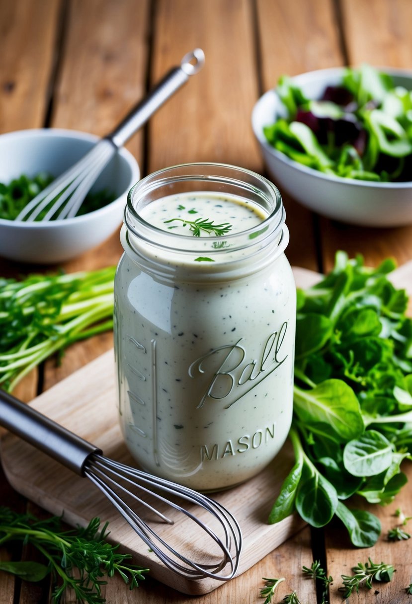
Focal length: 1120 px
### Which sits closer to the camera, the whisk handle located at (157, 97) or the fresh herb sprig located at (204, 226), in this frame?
The fresh herb sprig

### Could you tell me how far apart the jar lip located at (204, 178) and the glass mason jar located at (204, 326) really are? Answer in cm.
Approx. 8.0 centimetres

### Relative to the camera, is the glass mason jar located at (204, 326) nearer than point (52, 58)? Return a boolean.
True

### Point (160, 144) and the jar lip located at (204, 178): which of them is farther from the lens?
Point (160, 144)

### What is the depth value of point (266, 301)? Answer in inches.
Approx. 18.7 inches

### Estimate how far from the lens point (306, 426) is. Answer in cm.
Approx. 54.8 centimetres

